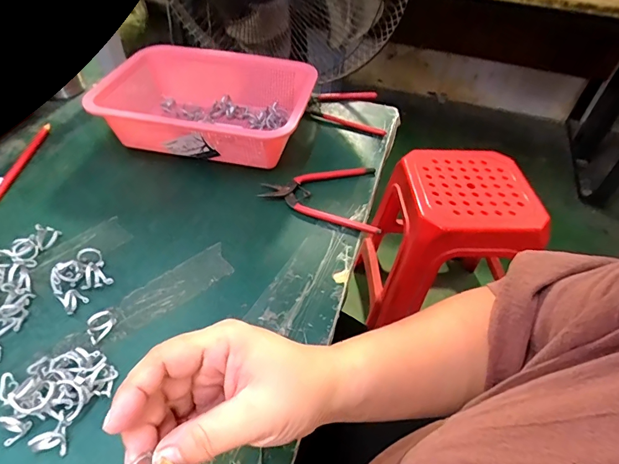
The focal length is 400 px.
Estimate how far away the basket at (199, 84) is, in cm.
53.8
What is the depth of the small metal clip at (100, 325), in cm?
34.9
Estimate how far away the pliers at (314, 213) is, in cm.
47.7
